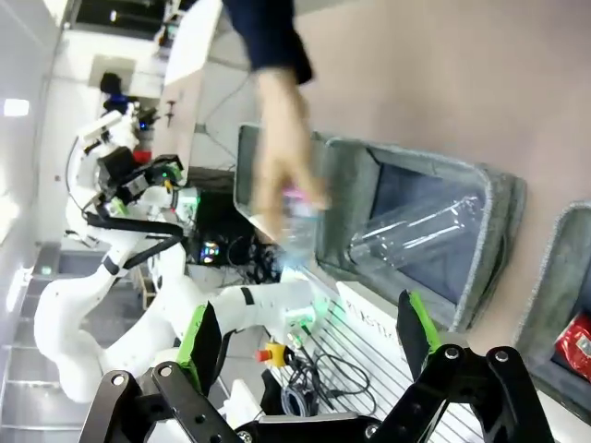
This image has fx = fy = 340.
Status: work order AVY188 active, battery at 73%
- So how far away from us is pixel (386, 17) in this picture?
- 499 mm
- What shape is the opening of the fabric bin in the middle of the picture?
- Roughly rectangular
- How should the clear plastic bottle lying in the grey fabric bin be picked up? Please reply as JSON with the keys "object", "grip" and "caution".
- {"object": "clear plastic bottle", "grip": "close the jaws gently around the middle of the bottle", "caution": "avoid squeezing hard, as thin plastic can crumple"}
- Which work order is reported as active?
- The active work order is AVY188.
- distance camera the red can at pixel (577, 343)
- 235 mm
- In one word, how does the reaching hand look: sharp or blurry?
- Blurry
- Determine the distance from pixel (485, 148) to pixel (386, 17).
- 315 mm
